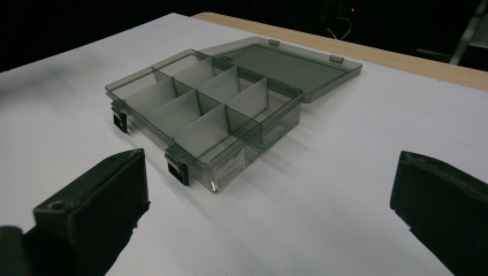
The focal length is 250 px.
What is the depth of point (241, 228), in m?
0.19
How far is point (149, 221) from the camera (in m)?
0.20
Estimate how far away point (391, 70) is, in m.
0.34
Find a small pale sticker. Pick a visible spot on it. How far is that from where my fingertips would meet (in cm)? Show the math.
Where the fingertips would meet: at (263, 157), depth ~ 11.2 cm
Small pale sticker: at (233, 167), depth ~ 21.4 cm
Forward = object depth - fingertip depth = 21.4 - 11.2 = 10.2 cm
Right of the fingertips ~ -1.7 cm
Down from the fingertips ~ 1.6 cm
Total distance = sqrt(forward**2 + right**2 + down**2) = sqrt(10.2**2 + (-1.7)**2 + 1.6**2) = 10.5 cm
